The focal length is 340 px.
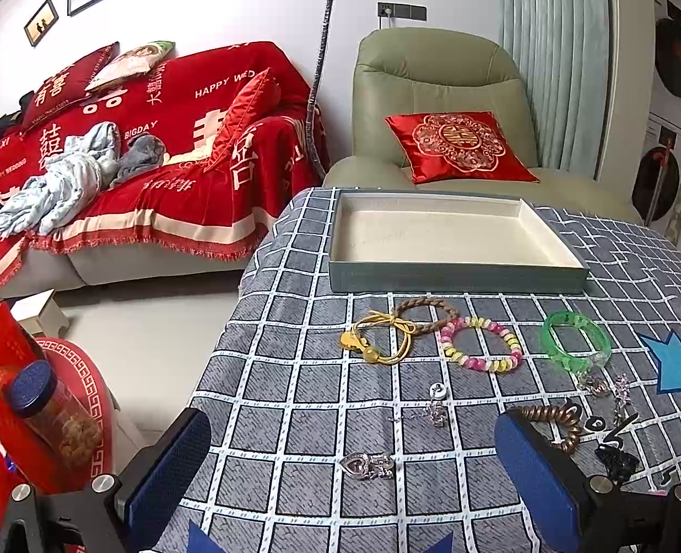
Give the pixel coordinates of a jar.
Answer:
[55,416]

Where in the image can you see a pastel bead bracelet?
[482,345]

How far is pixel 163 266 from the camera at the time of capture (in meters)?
1.12

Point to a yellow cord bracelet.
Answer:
(375,342)

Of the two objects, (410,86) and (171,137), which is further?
(171,137)

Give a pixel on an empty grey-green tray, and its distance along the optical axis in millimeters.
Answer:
[458, 278], 327 millimeters

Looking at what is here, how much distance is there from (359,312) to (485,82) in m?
1.37

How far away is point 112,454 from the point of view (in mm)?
373

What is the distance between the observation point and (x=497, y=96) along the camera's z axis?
1184 millimetres

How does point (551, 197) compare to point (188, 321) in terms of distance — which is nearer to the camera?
point (551, 197)

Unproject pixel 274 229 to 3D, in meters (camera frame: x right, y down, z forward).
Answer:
(-0.108, -0.077, 0.548)

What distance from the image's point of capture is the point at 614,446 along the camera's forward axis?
0.16m

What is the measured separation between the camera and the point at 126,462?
410mm

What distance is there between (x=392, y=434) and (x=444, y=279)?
17.2cm

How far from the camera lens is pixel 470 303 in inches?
12.63

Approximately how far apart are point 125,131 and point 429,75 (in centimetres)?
143.0

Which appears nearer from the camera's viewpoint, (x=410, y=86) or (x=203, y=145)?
(x=410, y=86)

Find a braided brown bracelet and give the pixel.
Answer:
[427, 314]

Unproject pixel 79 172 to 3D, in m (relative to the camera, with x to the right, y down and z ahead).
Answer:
(-0.984, -0.425, 0.967)

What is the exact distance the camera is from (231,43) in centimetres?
141.4

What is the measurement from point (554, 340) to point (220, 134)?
3.822ft

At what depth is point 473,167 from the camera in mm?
947

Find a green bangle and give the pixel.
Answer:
(576, 339)
